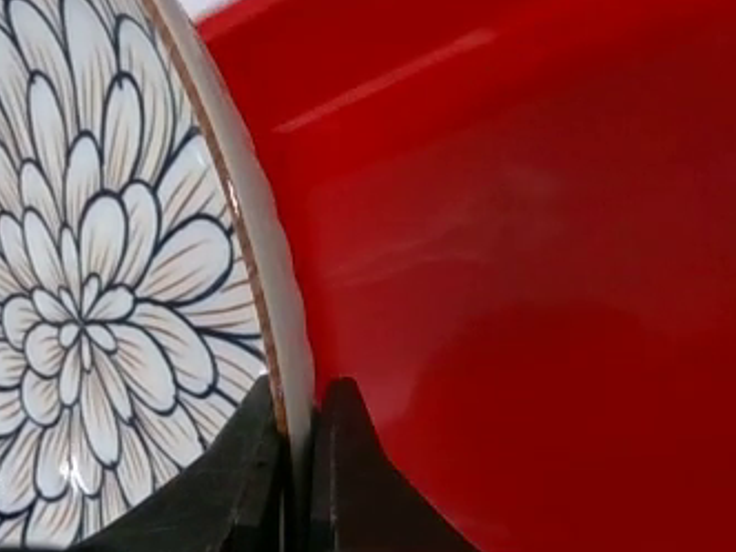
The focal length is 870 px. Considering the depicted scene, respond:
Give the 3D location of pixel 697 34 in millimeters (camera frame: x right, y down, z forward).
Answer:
(124, -91, 331)

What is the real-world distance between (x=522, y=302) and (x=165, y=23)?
0.806 ft

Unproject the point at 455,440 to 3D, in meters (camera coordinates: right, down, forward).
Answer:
(0.034, 0.065, 0.347)

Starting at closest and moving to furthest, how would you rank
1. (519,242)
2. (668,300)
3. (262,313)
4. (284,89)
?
(262,313) → (668,300) → (519,242) → (284,89)

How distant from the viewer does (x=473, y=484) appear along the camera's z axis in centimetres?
33.9

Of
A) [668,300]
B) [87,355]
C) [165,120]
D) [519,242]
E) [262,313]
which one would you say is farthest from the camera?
[519,242]

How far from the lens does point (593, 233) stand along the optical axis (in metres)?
0.34

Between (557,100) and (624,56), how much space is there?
0.099 ft

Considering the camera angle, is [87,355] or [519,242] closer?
[87,355]

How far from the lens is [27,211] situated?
0.660ft

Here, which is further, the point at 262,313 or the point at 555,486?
the point at 555,486

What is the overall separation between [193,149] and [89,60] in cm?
3.4

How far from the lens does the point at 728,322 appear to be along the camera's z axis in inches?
12.07

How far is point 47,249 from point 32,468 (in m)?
0.06

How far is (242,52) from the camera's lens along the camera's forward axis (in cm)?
36.5

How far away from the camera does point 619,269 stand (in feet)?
1.08

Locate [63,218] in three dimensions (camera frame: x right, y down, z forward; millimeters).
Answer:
(-69, -13, 195)

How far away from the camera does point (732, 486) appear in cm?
29.5

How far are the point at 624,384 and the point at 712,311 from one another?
0.132ft

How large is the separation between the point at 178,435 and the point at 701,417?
19.9 centimetres

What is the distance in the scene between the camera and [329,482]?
9.5 centimetres

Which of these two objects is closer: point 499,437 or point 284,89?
point 499,437

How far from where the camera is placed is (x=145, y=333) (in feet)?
0.60
